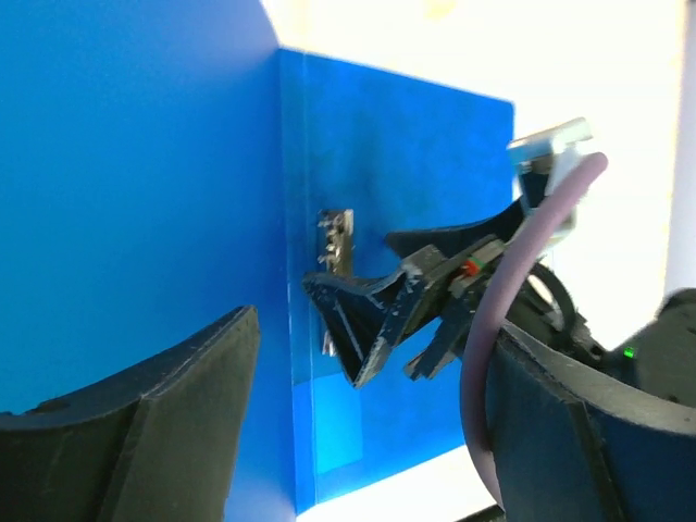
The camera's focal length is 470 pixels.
Distance from camera: which is greater, the spot at pixel (499,83) or the spot at pixel (309,486)? The spot at pixel (499,83).
what is distance of the spot at pixel (621,449) to the camera
(Unit: cm) 6.2 centimetres.
What distance is there between the spot at pixel (623,418) and the spot at pixel (120,343)? (Unit: cm) 25.1 centimetres.
Give me the depth of the spot at pixel (427,411). (Unit: cm) 40.3 centimetres.
Judge whether the spot at pixel (623,418) lies more than 10 centimetres away from the camera. (Y/N) N.
What's the depth to the spot at pixel (109,140)? (Unit: cm) 24.7 centimetres.
How far is the spot at pixel (309,486) to the spot at pixel (109,140)? (Unit: cm) 25.9 centimetres.
If I drew a straight line from the spot at pixel (499,83) to the spot at pixel (427,411), how long would it be? (Unit: cm) 30.9 centimetres.
